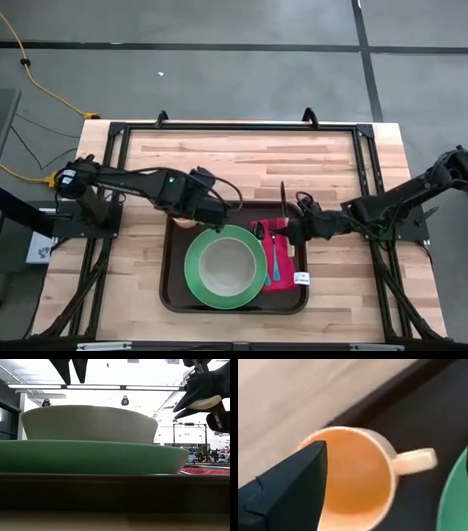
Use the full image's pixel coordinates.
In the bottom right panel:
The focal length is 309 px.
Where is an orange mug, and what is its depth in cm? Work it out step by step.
Location: (348, 480)
Endpoints: (362, 428), (383, 519)
Size in pixels = √((383 − 362)² + (519 − 428)²) = 93 px
True size ≈ 7.0 cm
Depth = focal length × true size / size in pixels = 309 × 7.0 / 93 = 23.3 cm
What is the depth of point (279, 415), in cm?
35.1
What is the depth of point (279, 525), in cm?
6.6
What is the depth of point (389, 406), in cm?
32.4
